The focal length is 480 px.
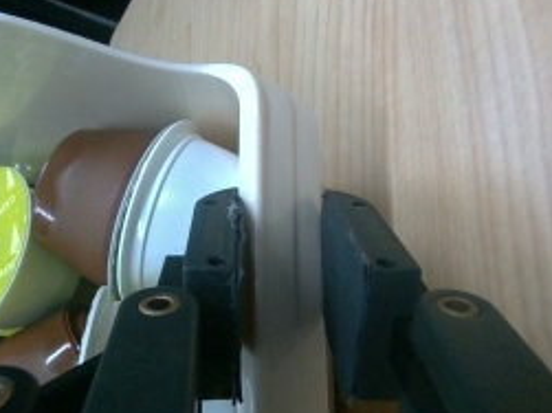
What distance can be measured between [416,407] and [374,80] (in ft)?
0.38

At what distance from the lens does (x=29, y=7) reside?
1661 millimetres

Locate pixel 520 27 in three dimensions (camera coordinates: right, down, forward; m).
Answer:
(0.058, -0.043, 0.121)

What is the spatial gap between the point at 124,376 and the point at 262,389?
35mm

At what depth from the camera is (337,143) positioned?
0.17 m

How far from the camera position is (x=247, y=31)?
24.8 cm

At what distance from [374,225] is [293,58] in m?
0.14

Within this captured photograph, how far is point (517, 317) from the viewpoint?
0.353ft

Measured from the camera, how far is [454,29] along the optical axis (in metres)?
0.14

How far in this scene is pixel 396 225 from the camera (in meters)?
0.14

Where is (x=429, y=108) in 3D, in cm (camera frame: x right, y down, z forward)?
(4.3, -2.7, 13.9)

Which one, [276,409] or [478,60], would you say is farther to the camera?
[478,60]

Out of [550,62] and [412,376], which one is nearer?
[412,376]

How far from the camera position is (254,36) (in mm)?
240

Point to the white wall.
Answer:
(269,159)

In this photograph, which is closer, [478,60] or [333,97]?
[478,60]

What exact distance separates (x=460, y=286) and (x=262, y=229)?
0.06 m

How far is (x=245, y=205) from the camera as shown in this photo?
0.305 ft
